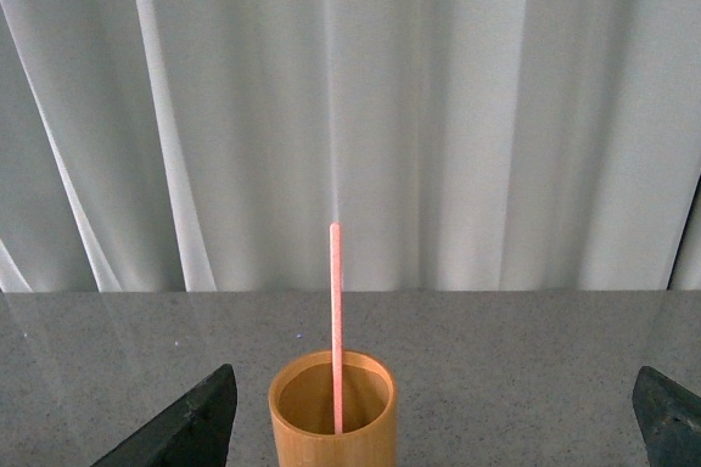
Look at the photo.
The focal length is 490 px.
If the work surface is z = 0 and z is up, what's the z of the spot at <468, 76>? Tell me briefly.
Its height is 274 mm.
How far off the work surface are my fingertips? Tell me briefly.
The drop is 281 mm.
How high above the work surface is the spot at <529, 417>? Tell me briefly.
It's 0 mm up.
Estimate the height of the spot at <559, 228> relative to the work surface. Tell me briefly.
It's 83 mm up.
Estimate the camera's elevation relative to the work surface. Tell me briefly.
It's 350 mm up.
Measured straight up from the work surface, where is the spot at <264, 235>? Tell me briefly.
It's 78 mm up.
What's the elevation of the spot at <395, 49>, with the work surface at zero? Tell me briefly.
Its height is 303 mm.
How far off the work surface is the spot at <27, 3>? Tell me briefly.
Its height is 350 mm.
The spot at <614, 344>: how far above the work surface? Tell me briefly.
It's 0 mm up.
